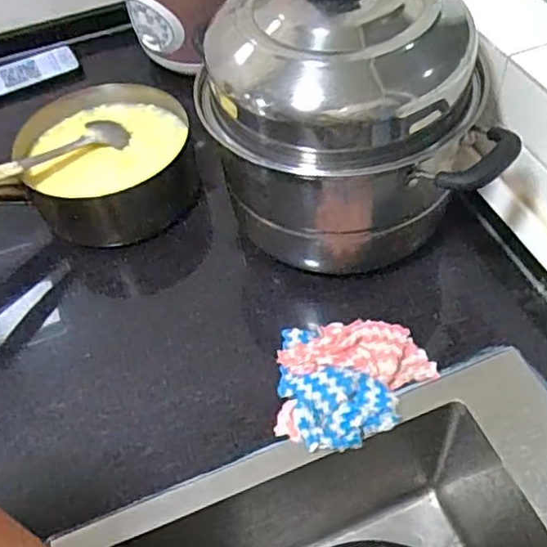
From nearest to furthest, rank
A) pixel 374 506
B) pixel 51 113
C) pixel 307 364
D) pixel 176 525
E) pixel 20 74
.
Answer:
1. pixel 176 525
2. pixel 307 364
3. pixel 374 506
4. pixel 51 113
5. pixel 20 74

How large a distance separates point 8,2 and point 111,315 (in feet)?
1.83

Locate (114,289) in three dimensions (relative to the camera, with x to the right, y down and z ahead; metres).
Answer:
(-0.196, 0.021, 0.773)

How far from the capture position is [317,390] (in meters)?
0.54

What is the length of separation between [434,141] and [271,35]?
17.2cm

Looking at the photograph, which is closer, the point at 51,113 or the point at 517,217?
the point at 517,217

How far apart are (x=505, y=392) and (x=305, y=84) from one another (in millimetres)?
318

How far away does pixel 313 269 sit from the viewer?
0.66m

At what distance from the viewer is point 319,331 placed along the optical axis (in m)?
0.60

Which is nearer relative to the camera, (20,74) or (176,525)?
(176,525)

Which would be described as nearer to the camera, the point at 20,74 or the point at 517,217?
the point at 517,217

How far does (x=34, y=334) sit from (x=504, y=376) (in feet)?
1.86

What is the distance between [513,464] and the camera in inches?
20.10

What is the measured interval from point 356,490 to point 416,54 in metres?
0.42

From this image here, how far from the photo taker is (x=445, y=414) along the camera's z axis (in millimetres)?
553

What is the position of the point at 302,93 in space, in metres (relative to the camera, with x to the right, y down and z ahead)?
(0.024, -0.146, 0.504)

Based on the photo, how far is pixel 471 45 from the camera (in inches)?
20.58

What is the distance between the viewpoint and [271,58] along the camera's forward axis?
0.54 metres

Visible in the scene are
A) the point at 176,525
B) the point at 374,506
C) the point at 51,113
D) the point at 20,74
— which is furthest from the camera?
the point at 20,74

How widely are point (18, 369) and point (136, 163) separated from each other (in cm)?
31.3

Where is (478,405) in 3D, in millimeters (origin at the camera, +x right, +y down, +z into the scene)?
(184, 118, 541)

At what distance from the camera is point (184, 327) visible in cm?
78.1

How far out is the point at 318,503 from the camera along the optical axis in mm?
618
